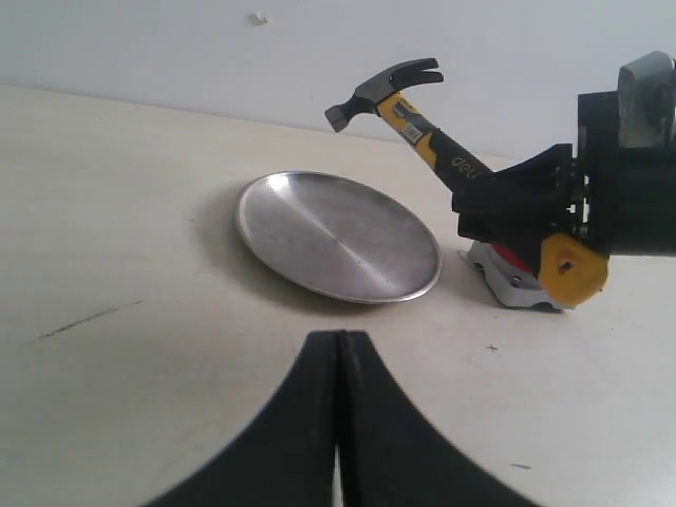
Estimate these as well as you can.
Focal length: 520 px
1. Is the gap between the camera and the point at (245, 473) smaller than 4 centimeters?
No.
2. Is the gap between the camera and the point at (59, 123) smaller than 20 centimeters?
No.
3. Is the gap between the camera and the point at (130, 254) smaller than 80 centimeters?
Yes.
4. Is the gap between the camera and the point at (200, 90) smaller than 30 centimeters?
No.
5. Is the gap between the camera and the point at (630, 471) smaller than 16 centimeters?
No.
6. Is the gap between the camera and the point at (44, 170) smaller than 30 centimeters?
No.
